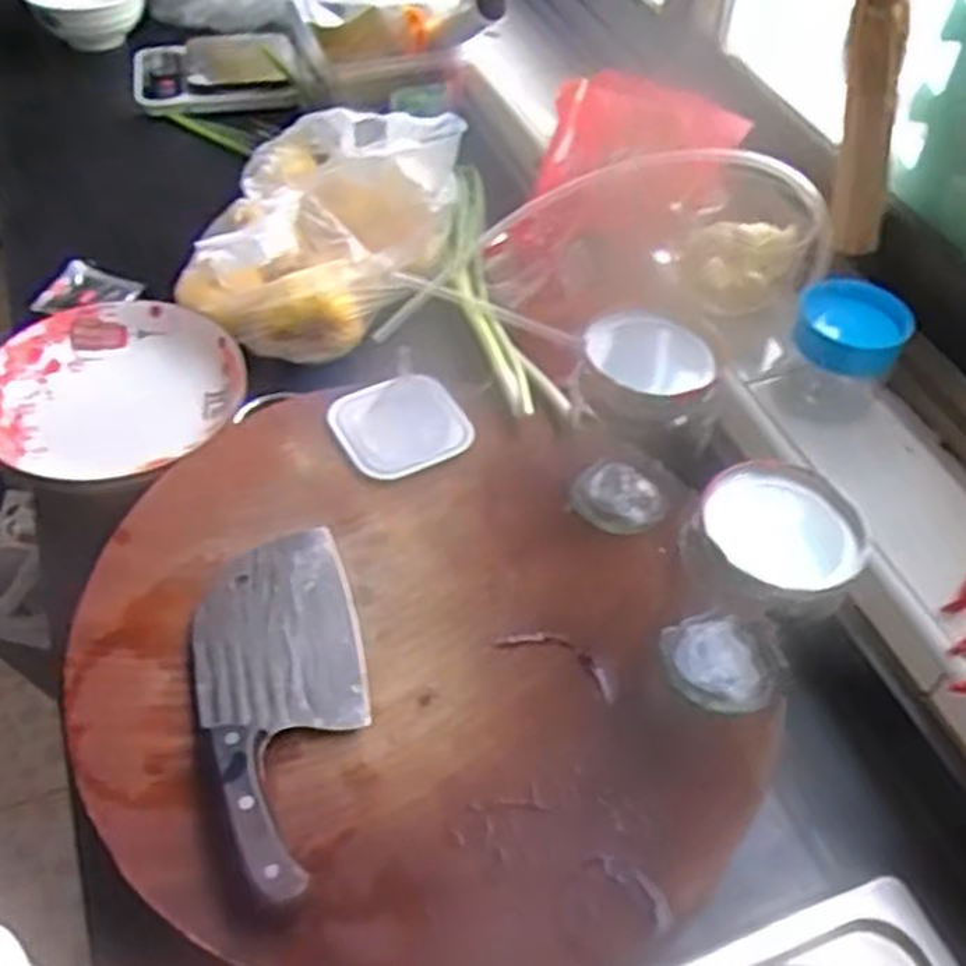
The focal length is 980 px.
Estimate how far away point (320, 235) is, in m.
0.802
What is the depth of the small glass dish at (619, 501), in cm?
68.6
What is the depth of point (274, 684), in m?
0.564
